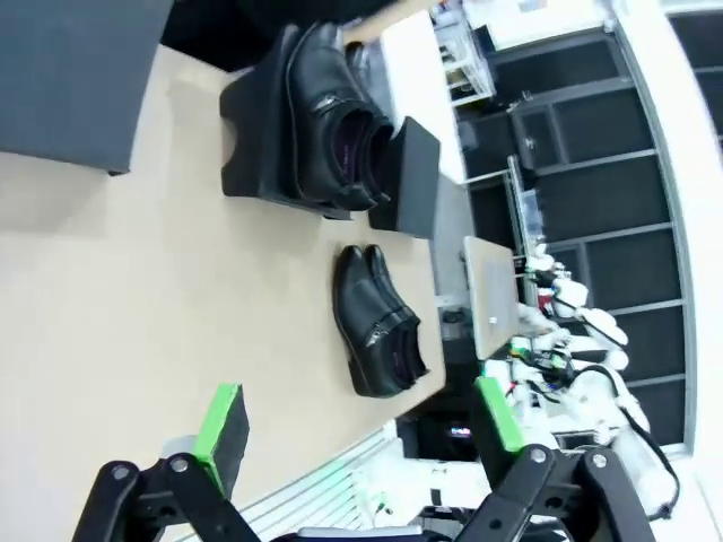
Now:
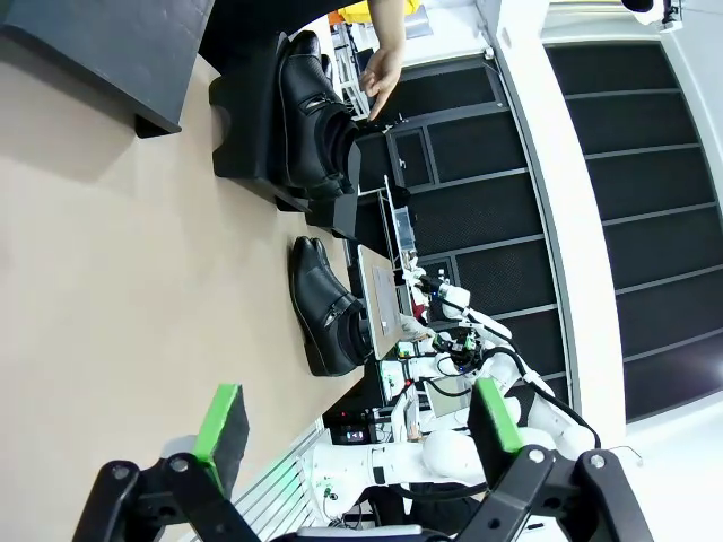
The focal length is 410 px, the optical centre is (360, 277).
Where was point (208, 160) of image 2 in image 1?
[216, 180]
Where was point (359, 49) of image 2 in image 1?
[474, 26]
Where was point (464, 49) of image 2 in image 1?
[584, 21]
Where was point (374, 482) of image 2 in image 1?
[431, 503]
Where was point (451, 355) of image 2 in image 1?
[540, 370]
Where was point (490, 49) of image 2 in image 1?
[610, 21]
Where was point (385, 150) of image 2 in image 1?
[510, 130]
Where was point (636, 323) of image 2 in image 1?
out of view
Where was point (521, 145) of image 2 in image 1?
[648, 124]
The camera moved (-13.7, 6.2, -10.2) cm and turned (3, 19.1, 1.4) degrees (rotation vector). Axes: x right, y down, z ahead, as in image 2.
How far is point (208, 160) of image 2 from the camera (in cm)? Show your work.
Same point in image 1: (216, 180)
Lens distortion: too large to triangulate
Depth ≈ 51.4 cm
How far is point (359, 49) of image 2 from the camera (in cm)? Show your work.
Same point in image 1: (474, 26)
Lens distortion: too large to triangulate
Depth ≈ 430.4 cm
